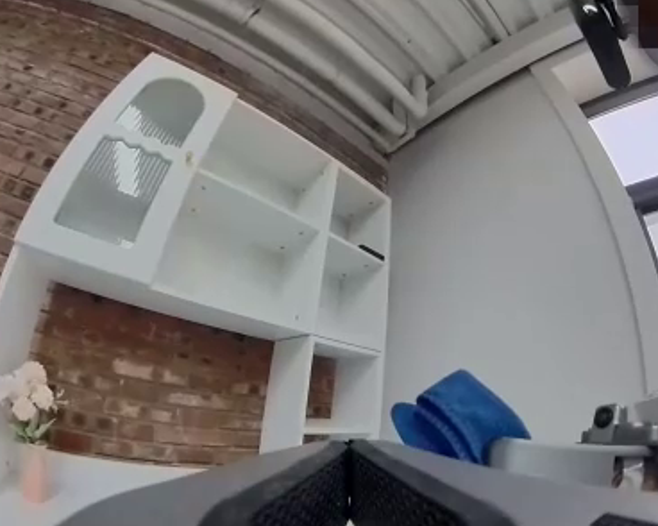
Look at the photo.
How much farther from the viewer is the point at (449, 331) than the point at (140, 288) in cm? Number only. 51.5
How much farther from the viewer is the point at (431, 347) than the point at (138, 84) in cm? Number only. 47.7
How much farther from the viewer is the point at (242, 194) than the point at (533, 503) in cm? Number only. 68.9
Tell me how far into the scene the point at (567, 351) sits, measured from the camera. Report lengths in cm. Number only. 66.2
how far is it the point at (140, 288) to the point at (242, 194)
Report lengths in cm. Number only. 35.6
